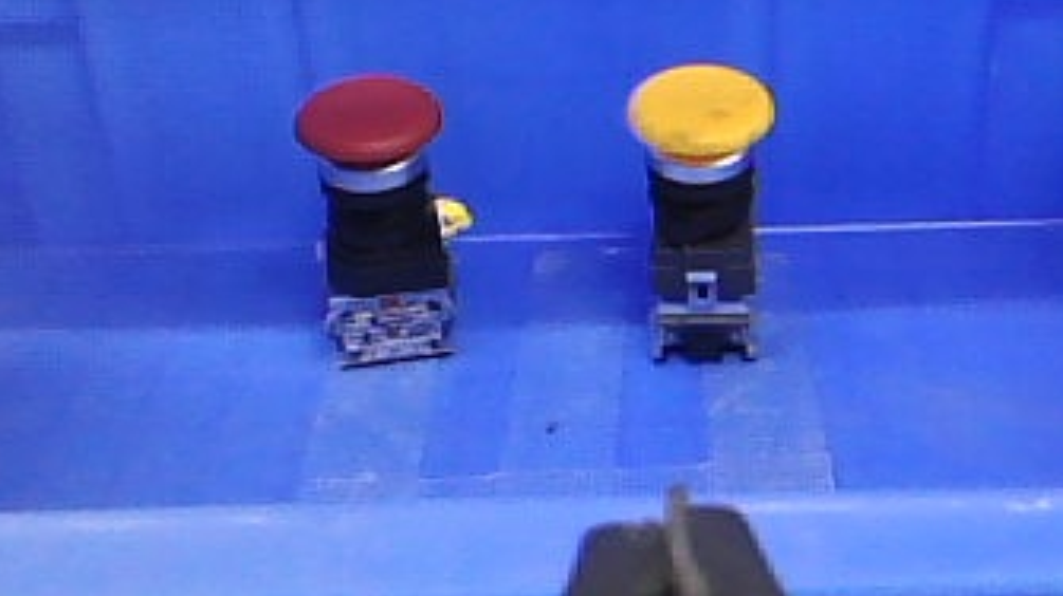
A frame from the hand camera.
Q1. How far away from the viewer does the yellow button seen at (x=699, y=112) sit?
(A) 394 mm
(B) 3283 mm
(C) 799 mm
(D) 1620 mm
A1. (A) 394 mm

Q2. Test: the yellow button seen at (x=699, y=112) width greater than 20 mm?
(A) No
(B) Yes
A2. (B) Yes

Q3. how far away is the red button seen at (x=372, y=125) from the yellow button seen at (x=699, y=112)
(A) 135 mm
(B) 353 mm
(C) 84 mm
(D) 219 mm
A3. (C) 84 mm

